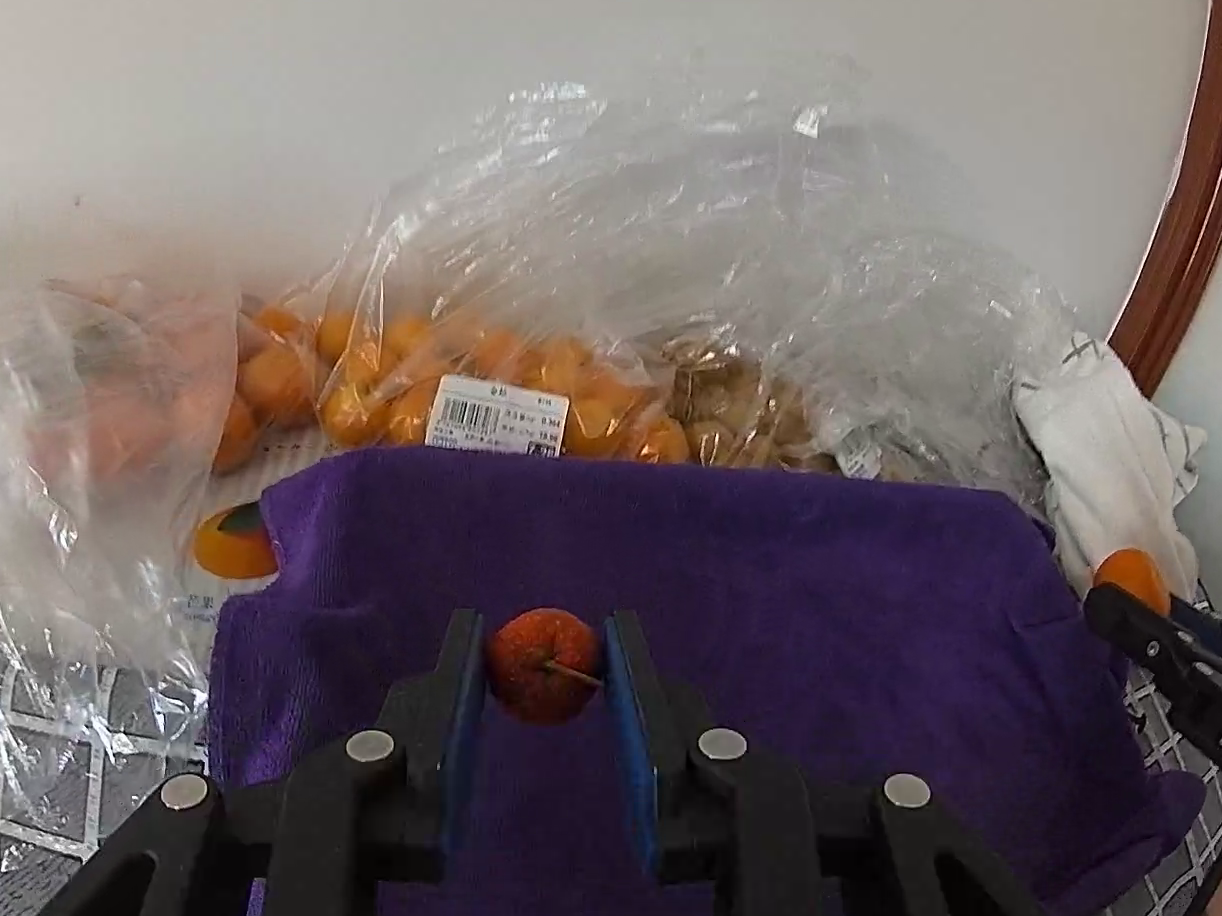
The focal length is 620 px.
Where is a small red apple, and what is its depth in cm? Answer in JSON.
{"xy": [543, 660], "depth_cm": 11.1}
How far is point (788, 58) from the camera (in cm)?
25.7
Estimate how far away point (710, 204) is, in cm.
27.5
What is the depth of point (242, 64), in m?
0.225
